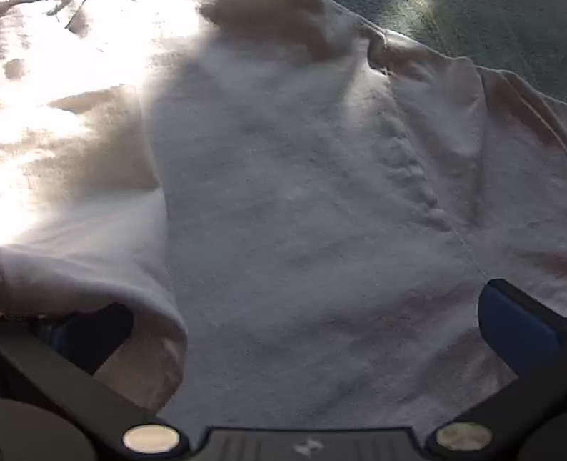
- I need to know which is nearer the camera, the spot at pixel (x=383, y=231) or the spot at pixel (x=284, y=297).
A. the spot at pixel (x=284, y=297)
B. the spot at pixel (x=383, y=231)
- A. the spot at pixel (x=284, y=297)
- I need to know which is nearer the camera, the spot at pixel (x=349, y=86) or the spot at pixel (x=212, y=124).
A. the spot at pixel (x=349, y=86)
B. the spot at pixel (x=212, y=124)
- B. the spot at pixel (x=212, y=124)
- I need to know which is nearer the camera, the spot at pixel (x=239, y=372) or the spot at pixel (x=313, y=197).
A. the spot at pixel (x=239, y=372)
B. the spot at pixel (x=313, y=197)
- A. the spot at pixel (x=239, y=372)
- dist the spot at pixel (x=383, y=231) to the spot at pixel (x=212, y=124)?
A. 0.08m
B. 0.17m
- A. 0.08m
